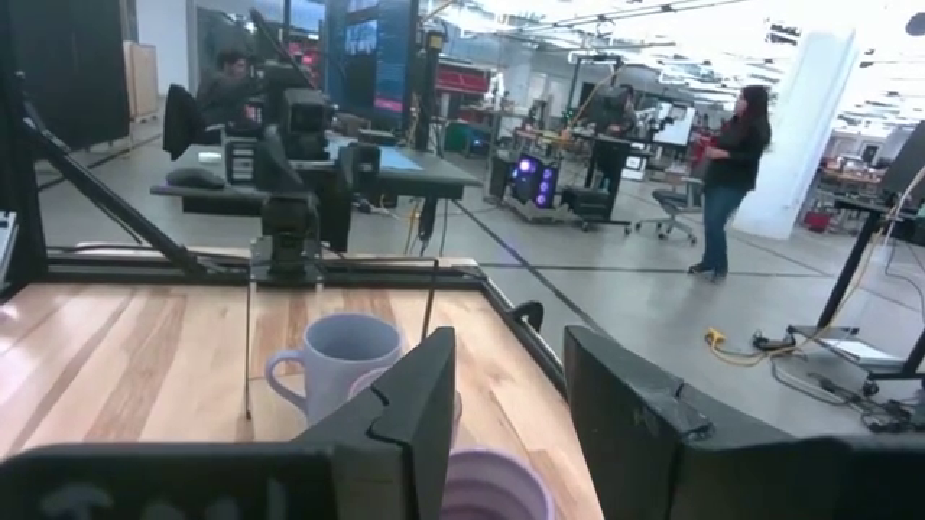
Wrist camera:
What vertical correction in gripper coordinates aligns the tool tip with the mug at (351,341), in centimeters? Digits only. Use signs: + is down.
17.8

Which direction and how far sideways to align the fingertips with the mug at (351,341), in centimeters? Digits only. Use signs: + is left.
12.1

